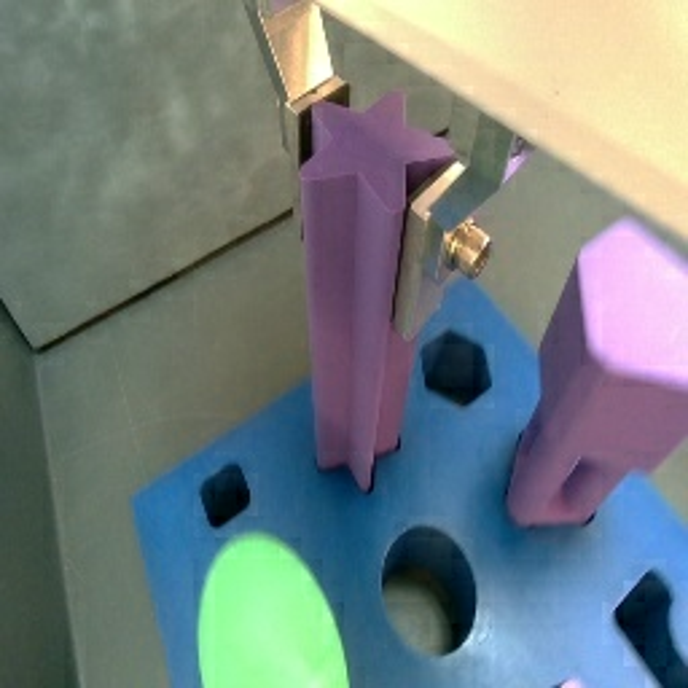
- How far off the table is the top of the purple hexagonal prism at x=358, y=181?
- It reaches 0.188 m.
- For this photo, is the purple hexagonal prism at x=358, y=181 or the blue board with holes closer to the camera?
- The purple hexagonal prism is closer to the camera.
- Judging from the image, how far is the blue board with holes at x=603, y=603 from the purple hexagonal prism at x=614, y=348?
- Straight line: 0.110 m.
